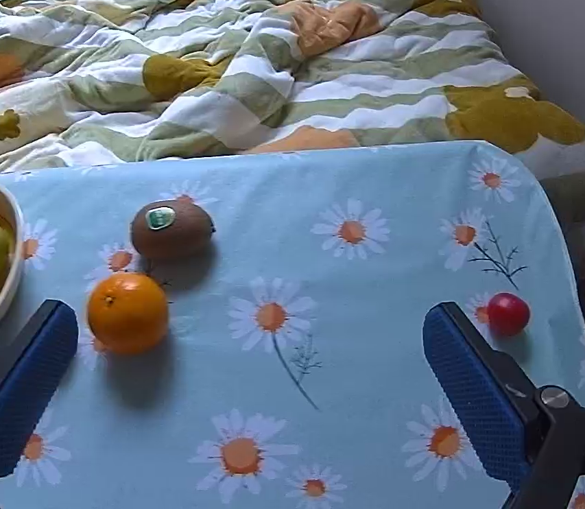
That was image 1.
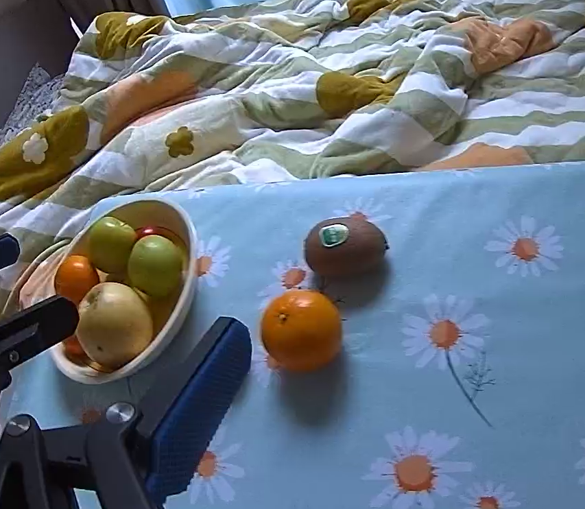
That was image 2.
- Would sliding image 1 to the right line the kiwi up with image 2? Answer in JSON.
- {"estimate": "yes"}
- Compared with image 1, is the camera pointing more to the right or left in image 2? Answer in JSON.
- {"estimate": "left"}
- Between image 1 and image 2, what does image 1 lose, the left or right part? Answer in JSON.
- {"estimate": "left"}
